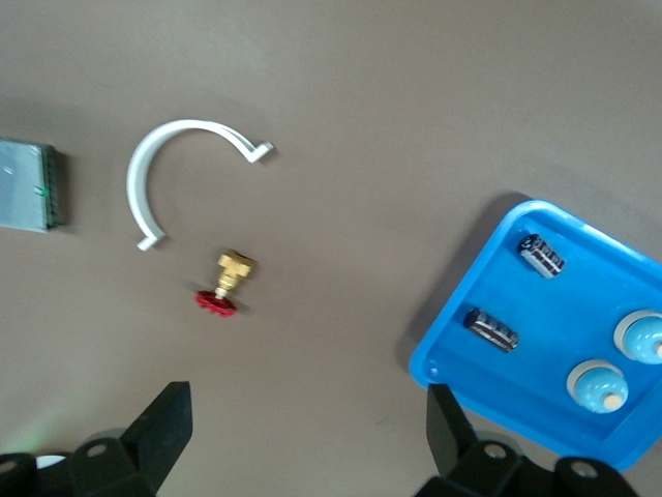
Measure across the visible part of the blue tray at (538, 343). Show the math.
True size ~ 26.4 cm
Edges: (517, 433), (615, 240)
Size in pixels = sqrt((615 - 517)**2 + (433 - 240)**2) = 216 px
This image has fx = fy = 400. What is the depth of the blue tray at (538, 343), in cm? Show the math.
Distance from the camera = focal length * true size / size in pixels = 400 * 26.4 / 216 = 48.9 cm
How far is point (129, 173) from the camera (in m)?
0.453
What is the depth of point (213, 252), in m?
0.498
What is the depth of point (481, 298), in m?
0.494
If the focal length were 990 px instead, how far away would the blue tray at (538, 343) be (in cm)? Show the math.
Distance from the camera = focal length * true size / size in pixels = 990 * 26.4 / 216 = 121.0 cm
